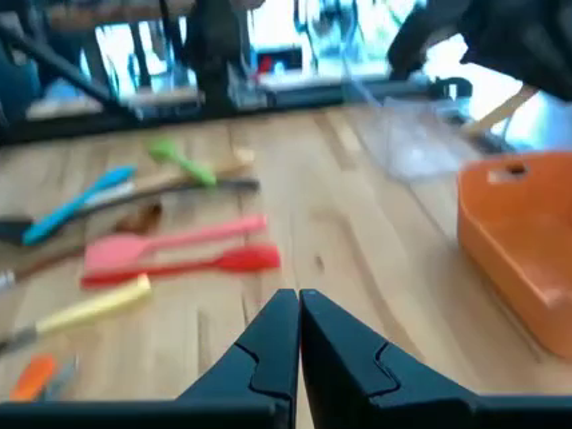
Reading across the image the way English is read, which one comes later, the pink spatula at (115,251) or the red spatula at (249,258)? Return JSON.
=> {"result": "the red spatula"}
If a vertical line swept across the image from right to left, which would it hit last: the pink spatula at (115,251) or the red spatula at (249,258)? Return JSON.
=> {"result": "the pink spatula"}
